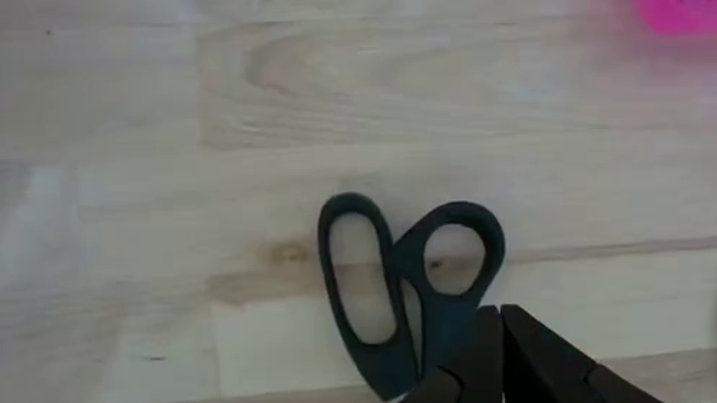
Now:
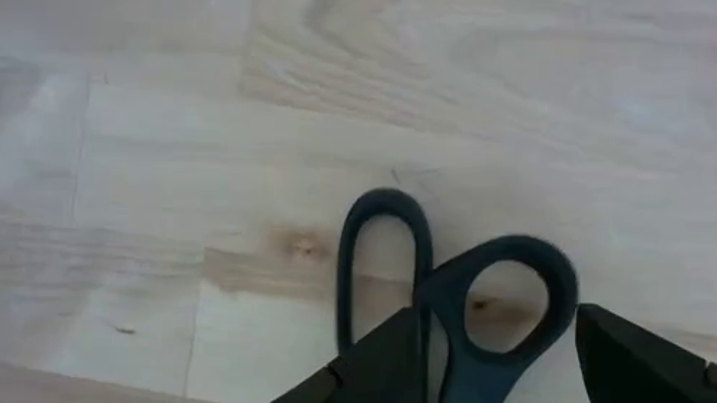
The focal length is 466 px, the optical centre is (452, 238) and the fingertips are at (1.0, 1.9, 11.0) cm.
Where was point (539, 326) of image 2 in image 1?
[483, 266]
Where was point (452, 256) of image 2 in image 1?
[405, 231]
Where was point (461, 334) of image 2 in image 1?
[427, 287]
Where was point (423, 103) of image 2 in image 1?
[356, 123]
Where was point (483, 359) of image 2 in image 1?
[448, 300]
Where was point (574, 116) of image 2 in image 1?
[472, 107]
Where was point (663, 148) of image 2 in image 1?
[542, 116]
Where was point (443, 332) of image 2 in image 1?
[413, 289]
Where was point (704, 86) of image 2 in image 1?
[560, 65]
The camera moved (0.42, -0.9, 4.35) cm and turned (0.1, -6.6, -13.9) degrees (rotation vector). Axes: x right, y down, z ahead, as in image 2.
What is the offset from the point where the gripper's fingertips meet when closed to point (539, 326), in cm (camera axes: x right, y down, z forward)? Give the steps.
Match in image 1: (483, 266)
Lens distortion: small
Without the rotation = (483, 266) rotated by (-0.1, 6.6, 13.9) degrees = (529, 280)
Parallax in y = 280 − 326 = -46 px
Pixels from centre = 280 − 238 = 42 px
Depth = (focal length × move down − pixels from centre × move ahead) ÷ parallax = (466 × (-0.9) − 42 × 4.35) ÷ (-46) = (-419.4 − 182.7) ÷ (-46) = -602.1 ÷ (-46) = 13.1 cm
Right of the camera = (x − centre x) × depth ÷ focal length = (539 − 452) × 13.1 ÷ 466 = 2.4 cm
Down from the camera = (y − centre y) × depth ÷ focal length = (326 − 238) × 13.1 ÷ 466 = 2.5 cm
Offset = (right, down, depth) − fingertips = (2.4, 2.5, 13.1) − (1.0, 1.9, 11.0) = (1.4, 0.6, 2.1) cm
Is that point where the fingertips would close? no
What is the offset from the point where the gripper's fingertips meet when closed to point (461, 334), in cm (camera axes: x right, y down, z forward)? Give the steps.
Match in image 1: (427, 287)
Lens distortion: small
Without the rotation = (427, 287) rotated by (-0.1, 6.6, 13.9) degrees = (469, 287)
Parallax in y = 287 − 334 = -47 px
Pixels from centre = 287 − 238 = 49 px
Depth = (focal length × move down − pixels from centre × move ahead) ÷ parallax = (466 × (-0.9) − 49 × 4.35) ÷ (-47) = (-419.4 − 213.15) ÷ (-47) = -632.55 ÷ (-47) = 13.5 cm
Right of the camera = (x − centre x) × depth ÷ focal length = (461 − 452) × 13.5 ÷ 466 = 0.3 cm
Down from the camera = (y − centre y) × depth ÷ focal length = (334 − 238) × 13.5 ÷ 466 = 2.8 cm
Offset = (right, down, depth) − fingertips = (0.3, 2.8, 13.5) − (1.0, 1.9, 11.0) = (-0.7, 0.9, 2.5) cm
Is that point where the fingertips would close? no
